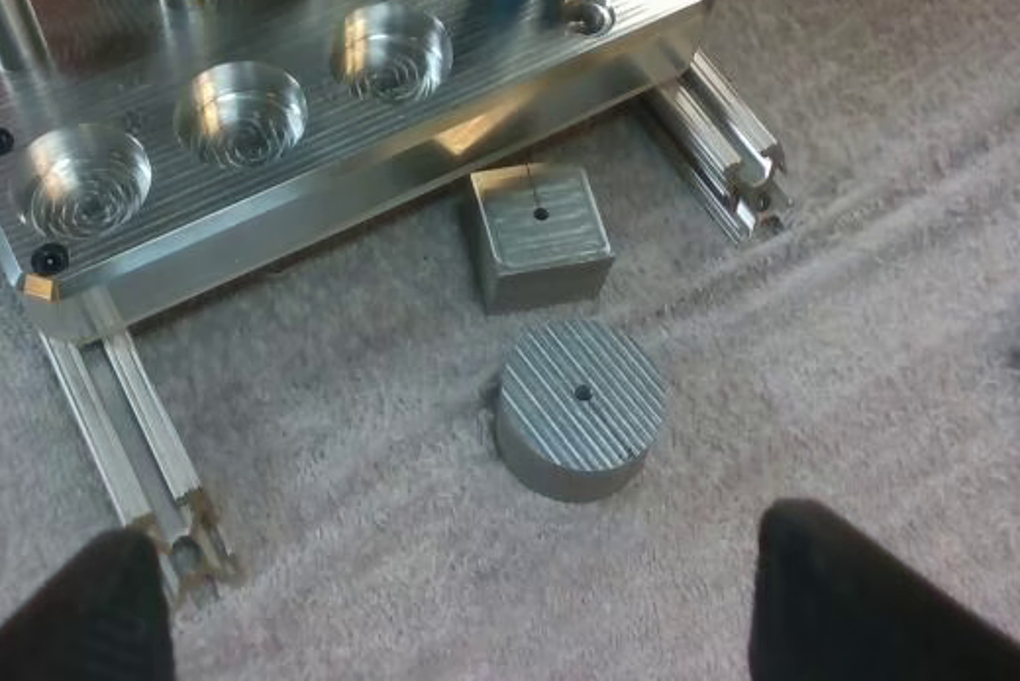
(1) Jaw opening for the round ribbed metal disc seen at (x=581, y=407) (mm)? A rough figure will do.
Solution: about 47 millimeters
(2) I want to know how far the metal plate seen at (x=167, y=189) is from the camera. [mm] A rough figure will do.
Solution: about 356 millimeters
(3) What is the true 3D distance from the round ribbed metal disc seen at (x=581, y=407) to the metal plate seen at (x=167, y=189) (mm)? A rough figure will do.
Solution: about 139 millimeters
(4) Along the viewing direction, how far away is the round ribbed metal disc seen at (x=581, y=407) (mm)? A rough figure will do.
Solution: about 355 millimeters
